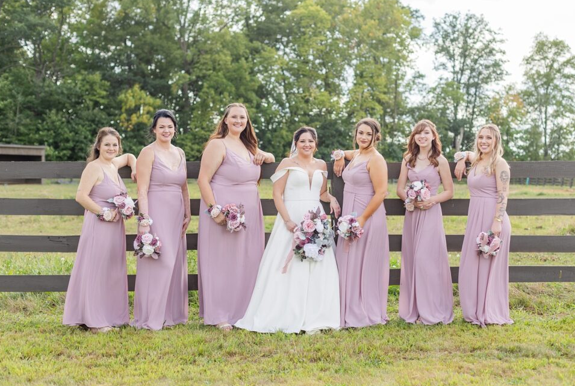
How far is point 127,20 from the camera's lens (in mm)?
37247

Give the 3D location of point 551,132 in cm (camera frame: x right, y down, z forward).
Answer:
(1983, -453, 4425)

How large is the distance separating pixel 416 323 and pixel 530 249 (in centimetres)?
184

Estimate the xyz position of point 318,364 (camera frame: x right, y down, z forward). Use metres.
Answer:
(0.27, 1.47, 5.03)

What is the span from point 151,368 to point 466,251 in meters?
3.59

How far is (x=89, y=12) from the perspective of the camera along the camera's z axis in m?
38.8

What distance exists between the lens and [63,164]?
678cm

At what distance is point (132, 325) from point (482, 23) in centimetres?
4316

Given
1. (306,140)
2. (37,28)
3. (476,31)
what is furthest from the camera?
(476,31)

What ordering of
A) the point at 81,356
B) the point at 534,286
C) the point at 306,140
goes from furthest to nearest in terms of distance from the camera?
the point at 534,286
the point at 306,140
the point at 81,356

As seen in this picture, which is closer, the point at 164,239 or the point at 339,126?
the point at 164,239

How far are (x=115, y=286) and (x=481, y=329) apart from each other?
3931mm

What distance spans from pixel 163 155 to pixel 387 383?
3316 millimetres

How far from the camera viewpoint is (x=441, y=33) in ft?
145

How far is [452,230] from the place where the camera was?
1350 cm

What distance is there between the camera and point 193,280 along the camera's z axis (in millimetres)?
6945

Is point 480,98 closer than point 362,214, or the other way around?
point 362,214

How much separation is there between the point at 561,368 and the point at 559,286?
332 cm

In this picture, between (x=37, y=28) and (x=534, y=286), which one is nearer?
(x=534, y=286)

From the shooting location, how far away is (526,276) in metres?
7.16

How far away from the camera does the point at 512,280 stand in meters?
7.15

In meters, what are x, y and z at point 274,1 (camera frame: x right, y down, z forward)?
(-0.89, -13.47, 41.30)

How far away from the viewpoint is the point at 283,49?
40863 millimetres
